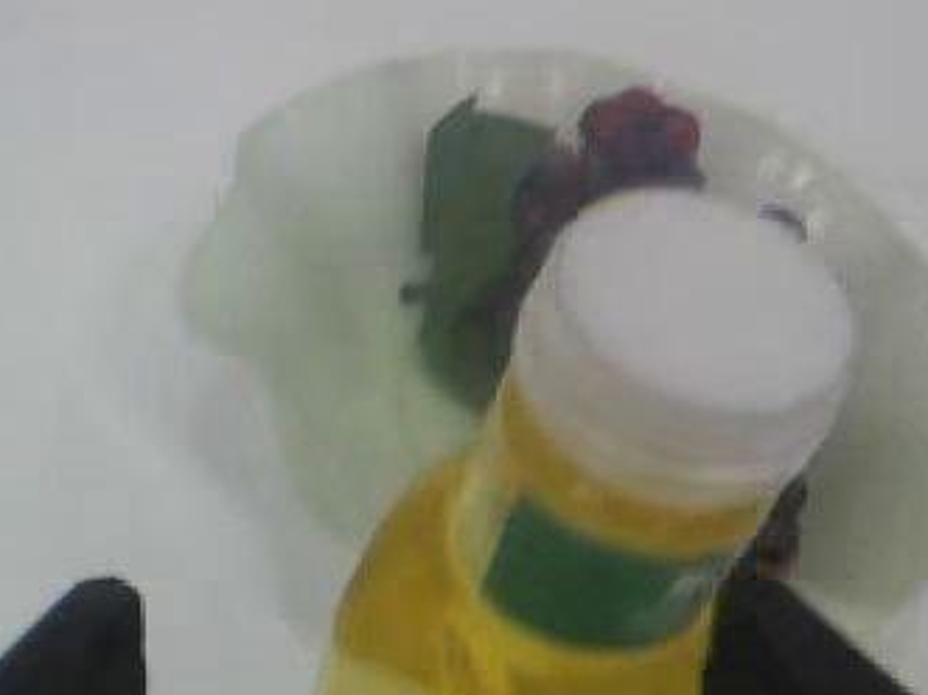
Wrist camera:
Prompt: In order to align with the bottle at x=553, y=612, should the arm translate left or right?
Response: right

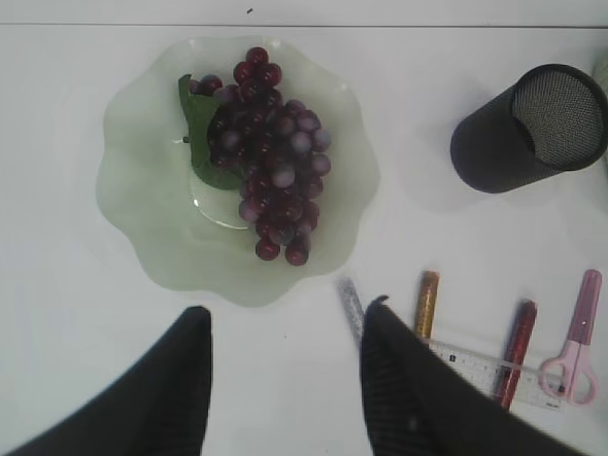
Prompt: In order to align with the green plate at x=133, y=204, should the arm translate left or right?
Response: left

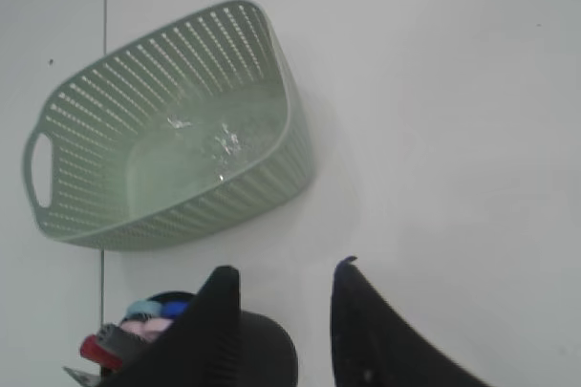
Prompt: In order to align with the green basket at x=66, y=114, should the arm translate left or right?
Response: left

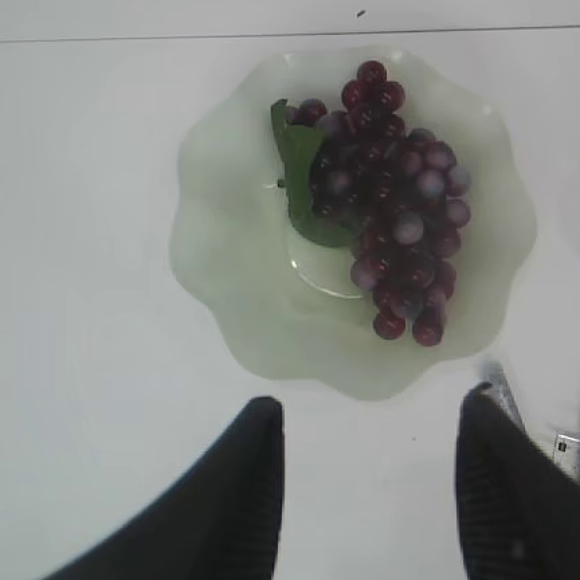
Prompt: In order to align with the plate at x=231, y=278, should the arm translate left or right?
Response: left

